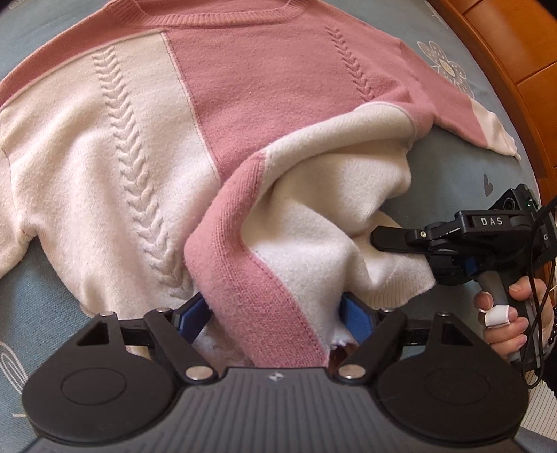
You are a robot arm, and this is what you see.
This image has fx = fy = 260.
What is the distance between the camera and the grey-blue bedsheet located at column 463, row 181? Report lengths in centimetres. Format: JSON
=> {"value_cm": 27.4}
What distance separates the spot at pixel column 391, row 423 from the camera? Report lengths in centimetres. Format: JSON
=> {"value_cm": 4.1}
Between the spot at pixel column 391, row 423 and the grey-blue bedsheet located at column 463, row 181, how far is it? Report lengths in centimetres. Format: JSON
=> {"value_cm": 34.2}
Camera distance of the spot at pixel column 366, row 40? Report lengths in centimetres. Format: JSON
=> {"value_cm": 25.2}
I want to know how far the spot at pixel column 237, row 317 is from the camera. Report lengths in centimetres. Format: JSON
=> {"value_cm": 11.1}
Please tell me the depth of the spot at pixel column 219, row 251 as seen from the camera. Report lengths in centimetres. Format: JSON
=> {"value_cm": 11.5}
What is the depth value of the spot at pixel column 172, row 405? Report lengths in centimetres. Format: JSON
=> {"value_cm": 4.8}
